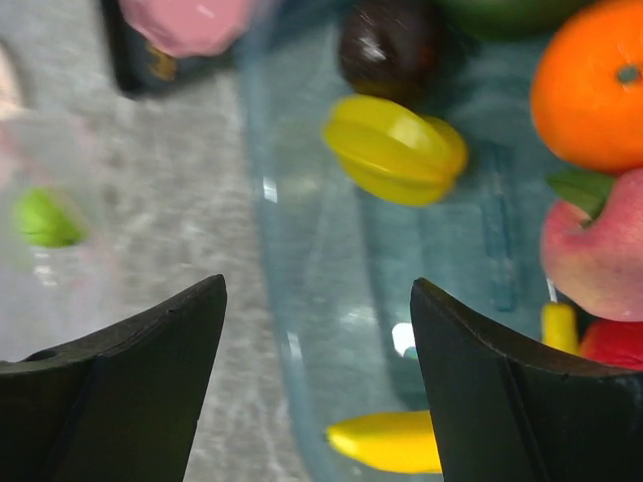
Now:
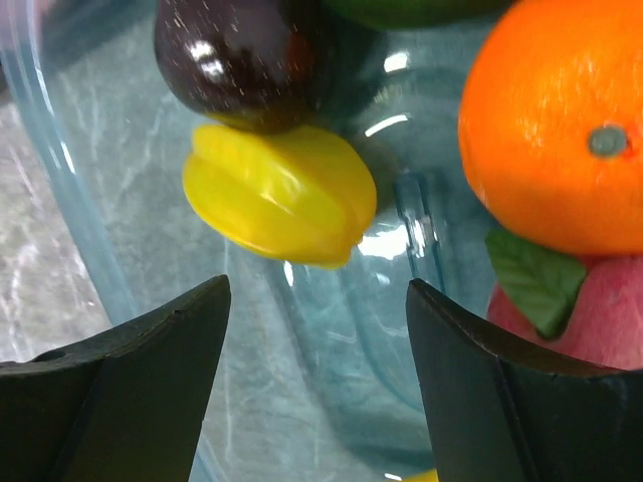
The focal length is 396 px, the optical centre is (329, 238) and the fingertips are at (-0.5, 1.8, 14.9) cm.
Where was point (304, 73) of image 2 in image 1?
[428, 64]
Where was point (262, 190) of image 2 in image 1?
[389, 131]
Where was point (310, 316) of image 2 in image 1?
[388, 267]
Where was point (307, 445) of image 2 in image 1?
[363, 397]
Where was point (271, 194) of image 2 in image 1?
[395, 134]
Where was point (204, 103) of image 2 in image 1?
[361, 74]
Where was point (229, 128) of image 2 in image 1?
[369, 96]
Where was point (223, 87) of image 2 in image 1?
[377, 61]
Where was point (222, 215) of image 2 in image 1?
[355, 149]
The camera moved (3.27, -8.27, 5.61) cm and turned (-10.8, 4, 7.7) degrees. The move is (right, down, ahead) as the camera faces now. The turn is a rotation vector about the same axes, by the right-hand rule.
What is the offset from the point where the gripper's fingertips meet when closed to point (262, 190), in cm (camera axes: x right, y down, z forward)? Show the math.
Same point in image 1: (389, 131)
Lens distortion: small
Without the rotation = (389, 131) rotated by (10.8, -4, -7.7) degrees = (343, 41)
Parallax in y = 41 - 190 = -149 px
Pixels from centre = 41 - 238 = -197 px
Depth = (focal length · move down - pixels from centre · move ahead) / parallax = (396 · (-8.27) - (-197) · 5.61) / (-149) = (-3274.92 - (-1105.17)) / (-149) = -2169.75 / (-149) = 14.6 cm
Right of the camera = (x - centre x) · depth / focal length = (262 - 329) · 14.6 / 396 = -2.5 cm
Down from the camera = (y - centre y) · depth / focal length = (190 - 238) · 14.6 / 396 = -1.8 cm
Offset = (right, down, depth) - fingertips = (-2.5, -1.8, 14.6) - (-0.5, 1.8, 14.9) = (-2.0, -3.6, -0.3) cm
Is that point where the fingertips would close? no
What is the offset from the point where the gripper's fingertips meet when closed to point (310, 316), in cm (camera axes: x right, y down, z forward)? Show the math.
Same point in image 1: (388, 267)
Lens distortion: small
Without the rotation = (388, 267) rotated by (10.8, -4, -7.7) degrees = (359, 186)
Parallax in y = 186 - 316 = -130 px
Pixels from centre = 186 - 238 = -52 px
Depth = (focal length · move down - pixels from centre · move ahead) / parallax = (396 · (-8.27) - (-52) · 5.61) / (-130) = (-3274.92 - (-291.72)) / (-130) = -2983.2 / (-130) = 22.9 cm
Right of the camera = (x - centre x) · depth / focal length = (310 - 329) · 22.9 / 396 = -1.1 cm
Down from the camera = (y - centre y) · depth / focal length = (316 - 238) · 22.9 / 396 = 4.5 cm
Offset = (right, down, depth) - fingertips = (-1.1, 4.5, 22.9) - (-0.5, 1.8, 14.9) = (-0.6, 2.7, 8.0) cm
Is that point where the fingertips would close? no
